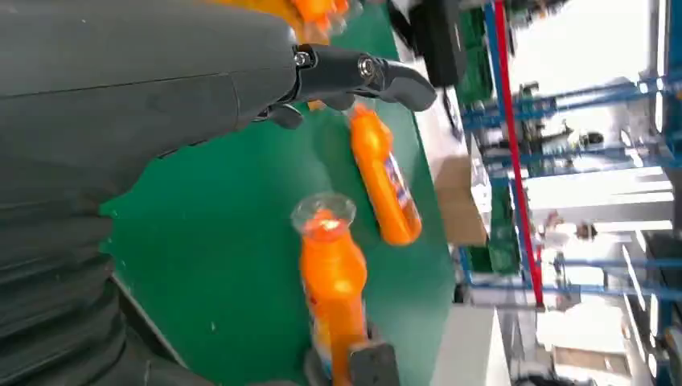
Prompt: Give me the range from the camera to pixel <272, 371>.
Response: 15.0 in.

